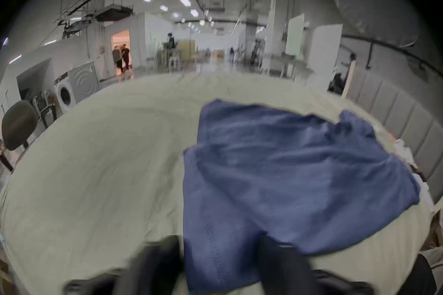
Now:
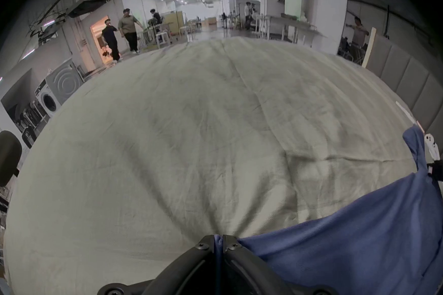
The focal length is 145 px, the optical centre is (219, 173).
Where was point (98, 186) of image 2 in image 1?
[150, 118]
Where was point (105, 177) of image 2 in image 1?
[155, 115]
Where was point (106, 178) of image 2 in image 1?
[156, 115]
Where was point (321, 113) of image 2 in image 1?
[273, 105]
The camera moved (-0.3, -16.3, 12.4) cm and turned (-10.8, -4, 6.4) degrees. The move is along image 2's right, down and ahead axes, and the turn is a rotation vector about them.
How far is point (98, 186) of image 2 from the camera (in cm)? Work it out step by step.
Match in image 1: (150, 118)
Lens distortion: too large to triangulate
Depth by eye ≈ 12.7 cm
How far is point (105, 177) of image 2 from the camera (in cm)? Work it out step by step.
Match in image 1: (155, 115)
Lens distortion: too large to triangulate
Depth by eye ≈ 13.1 cm
